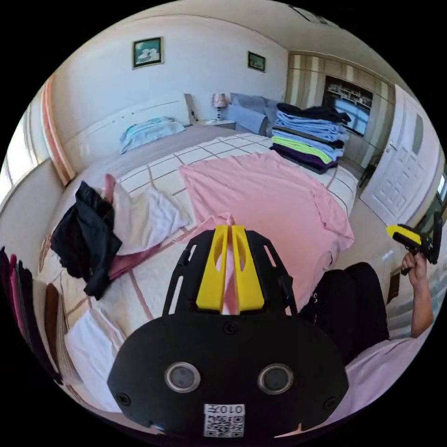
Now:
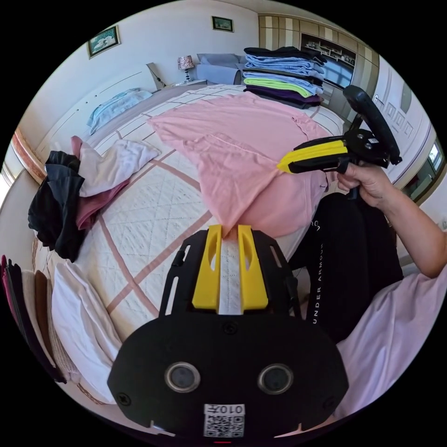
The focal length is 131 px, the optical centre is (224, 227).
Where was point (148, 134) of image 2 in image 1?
[179, 189]
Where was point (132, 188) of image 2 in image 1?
[163, 253]
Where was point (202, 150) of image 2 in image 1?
hidden
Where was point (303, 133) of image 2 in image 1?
[318, 213]
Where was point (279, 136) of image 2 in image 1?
[296, 220]
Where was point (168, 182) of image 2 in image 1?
hidden
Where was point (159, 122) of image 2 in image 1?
[191, 177]
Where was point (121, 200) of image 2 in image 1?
[153, 263]
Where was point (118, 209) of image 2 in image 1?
[151, 271]
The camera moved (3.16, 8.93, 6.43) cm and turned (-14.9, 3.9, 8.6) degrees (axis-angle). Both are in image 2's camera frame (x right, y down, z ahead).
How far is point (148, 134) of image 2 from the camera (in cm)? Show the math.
Same point in image 1: (179, 189)
Lens distortion: too large to triangulate
Depth ≈ 31.9 cm
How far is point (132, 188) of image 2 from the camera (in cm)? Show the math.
Same point in image 1: (163, 253)
Lens distortion: too large to triangulate
Depth ≈ 21.9 cm
